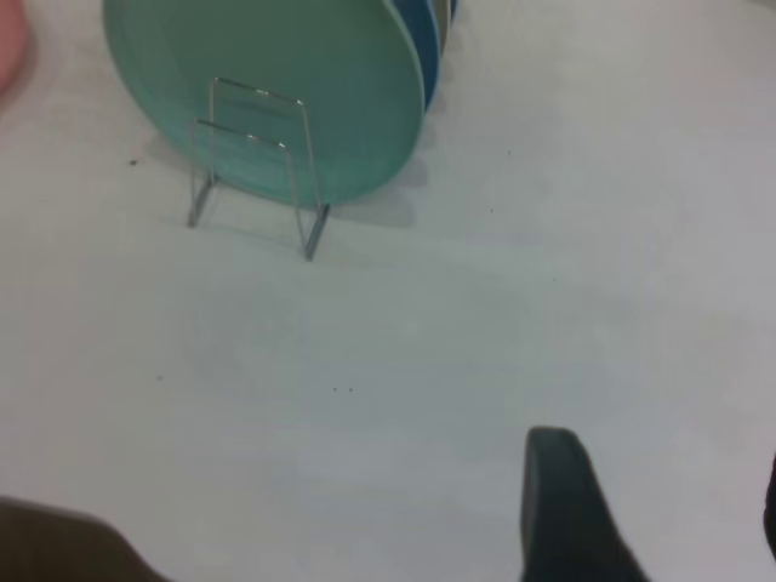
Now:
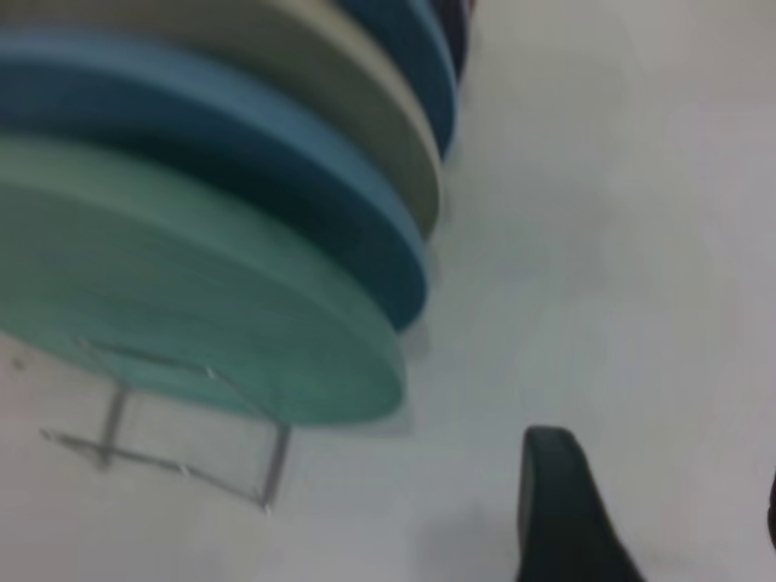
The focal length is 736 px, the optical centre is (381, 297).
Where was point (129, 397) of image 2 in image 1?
[212, 189]
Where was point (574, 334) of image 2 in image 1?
[529, 178]
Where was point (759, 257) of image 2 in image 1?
[658, 144]
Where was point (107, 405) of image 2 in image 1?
[197, 192]
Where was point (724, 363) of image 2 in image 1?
[632, 202]
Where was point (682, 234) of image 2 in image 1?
[605, 126]
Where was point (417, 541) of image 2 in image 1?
[415, 289]
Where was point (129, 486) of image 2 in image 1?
[210, 241]
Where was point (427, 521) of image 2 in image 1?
[422, 278]
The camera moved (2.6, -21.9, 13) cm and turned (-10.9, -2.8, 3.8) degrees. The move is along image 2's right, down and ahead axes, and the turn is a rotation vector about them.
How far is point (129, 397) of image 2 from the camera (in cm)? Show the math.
In image 1: (212, 189)
Lens distortion: small
Corrected for the turn = (212, 189) rotated by (10.9, 2.8, -3.8) degrees = (231, 53)
Shift in y = 53 - 397 = -344 px
Pixels from centre = 53 - 297 = -244 px
Depth = (focal length * move down - pixels from centre * move ahead) / shift = (736 * (-21.9) - (-244) * 13) / (-344) = (-16118.4 - (-3172)) / (-344) = -12946.4 / (-344) = 37.6 cm
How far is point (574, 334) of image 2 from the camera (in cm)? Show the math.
In image 1: (529, 178)
Lens distortion: small
Corrected for the turn = (529, 178) rotated by (10.9, 2.8, -3.8) degrees = (562, 14)
Shift in y = 14 - 334 = -320 px
Pixels from centre = 14 - 297 = -283 px
Depth = (focal length * move down - pixels from centre * move ahead) / shift = (736 * (-21.9) - (-283) * 13) / (-320) = (-16118.4 - (-3679)) / (-320) = -12439.4 / (-320) = 38.9 cm
